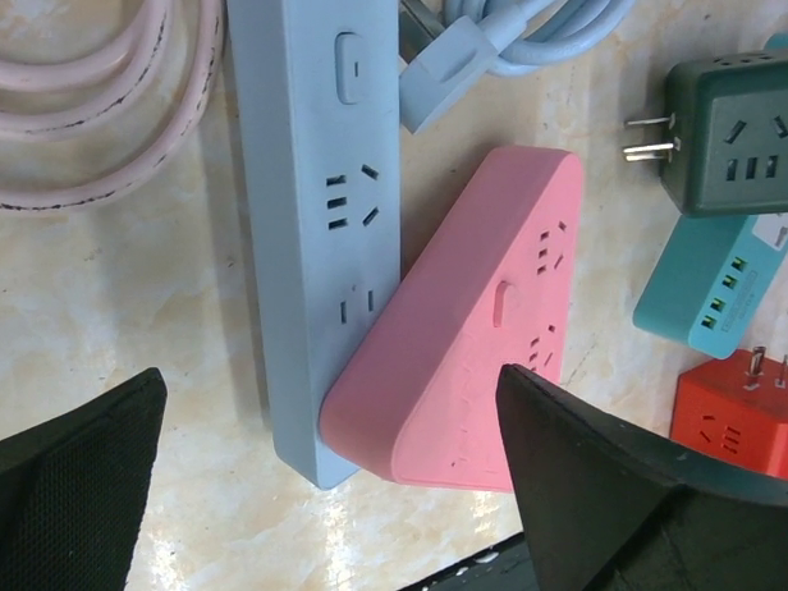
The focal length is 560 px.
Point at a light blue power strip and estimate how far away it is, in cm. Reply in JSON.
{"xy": [722, 256], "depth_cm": 26.3}
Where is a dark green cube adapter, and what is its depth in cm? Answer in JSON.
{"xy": [760, 152], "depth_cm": 20.5}
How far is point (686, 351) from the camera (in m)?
0.328
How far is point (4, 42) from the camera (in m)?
0.143
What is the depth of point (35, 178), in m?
0.156
